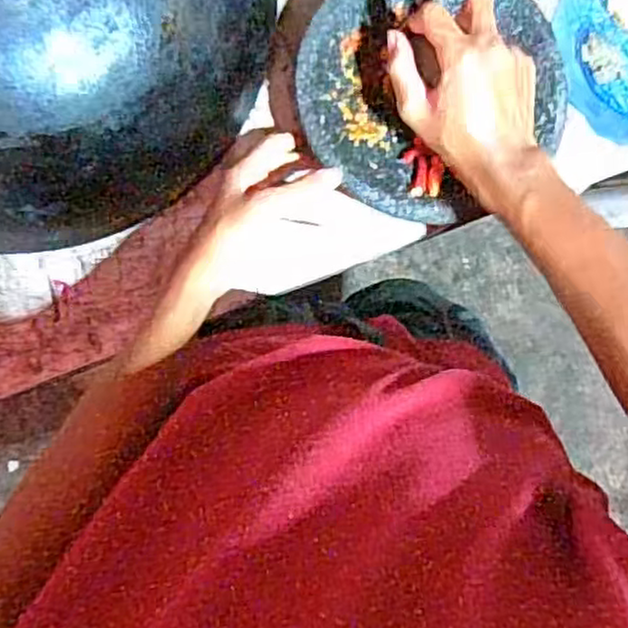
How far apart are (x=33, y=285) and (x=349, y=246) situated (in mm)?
254

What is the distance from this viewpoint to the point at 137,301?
0.56 metres

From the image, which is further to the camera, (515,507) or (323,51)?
(323,51)

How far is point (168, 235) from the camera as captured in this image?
558 millimetres

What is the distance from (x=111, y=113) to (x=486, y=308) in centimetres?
114.0

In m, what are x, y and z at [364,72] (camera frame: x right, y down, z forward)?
(0.040, -0.191, 0.535)

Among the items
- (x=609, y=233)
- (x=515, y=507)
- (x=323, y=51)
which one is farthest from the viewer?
(x=323, y=51)

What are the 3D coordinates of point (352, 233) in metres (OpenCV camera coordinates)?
(0.033, -0.070, 0.588)

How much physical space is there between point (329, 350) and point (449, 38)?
21.9 centimetres

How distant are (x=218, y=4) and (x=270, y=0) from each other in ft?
0.31

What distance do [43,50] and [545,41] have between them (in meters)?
0.37

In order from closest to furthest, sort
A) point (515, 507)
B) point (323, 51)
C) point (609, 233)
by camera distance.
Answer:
point (515, 507), point (609, 233), point (323, 51)

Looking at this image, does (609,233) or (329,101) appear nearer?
(609,233)

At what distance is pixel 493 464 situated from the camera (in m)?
0.36

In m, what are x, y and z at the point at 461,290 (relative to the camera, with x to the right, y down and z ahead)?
(0.311, -0.056, 1.474)

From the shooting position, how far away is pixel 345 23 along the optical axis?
52.2 cm

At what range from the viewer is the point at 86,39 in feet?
1.36

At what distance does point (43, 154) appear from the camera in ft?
1.46

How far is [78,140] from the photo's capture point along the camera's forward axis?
1.457 feet

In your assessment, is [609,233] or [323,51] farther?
[323,51]

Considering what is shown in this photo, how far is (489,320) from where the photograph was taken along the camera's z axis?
1458 mm

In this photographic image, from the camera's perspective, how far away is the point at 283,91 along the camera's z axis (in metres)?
0.57

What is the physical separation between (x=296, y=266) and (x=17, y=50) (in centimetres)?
26.4
